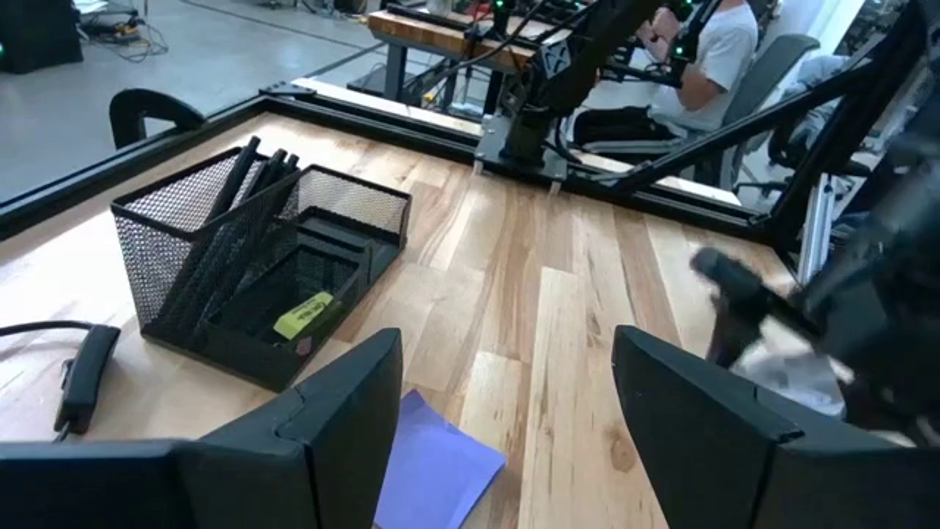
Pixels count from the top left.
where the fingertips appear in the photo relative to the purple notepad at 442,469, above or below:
above
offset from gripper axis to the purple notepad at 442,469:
0.03 meters to the left, 0.15 meters down
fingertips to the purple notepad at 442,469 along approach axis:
0.13 meters
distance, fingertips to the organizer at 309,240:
0.29 meters
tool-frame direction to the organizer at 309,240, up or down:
down
